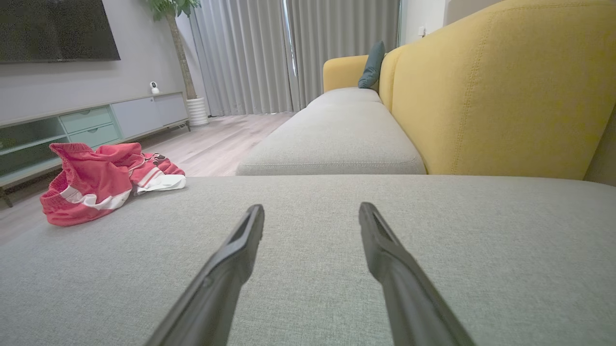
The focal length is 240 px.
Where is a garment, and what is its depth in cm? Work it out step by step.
Location: (90, 189)
Endpoints: (50, 184), (185, 184)
Size in pixels = 185 − 50 = 135 px
Real size ≈ 24.6 cm
Depth = focal length × real size ÷ size in pixels = 240 × 24.6 ÷ 135 = 43.7 cm
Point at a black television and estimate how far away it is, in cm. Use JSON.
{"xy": [54, 30], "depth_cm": 179.4}
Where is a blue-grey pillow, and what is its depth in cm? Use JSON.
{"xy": [371, 75], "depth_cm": 220.7}
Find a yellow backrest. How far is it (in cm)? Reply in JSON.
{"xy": [499, 90], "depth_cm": 45.1}
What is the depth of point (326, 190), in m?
0.396
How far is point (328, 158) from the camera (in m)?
0.662
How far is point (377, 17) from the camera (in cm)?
309.3
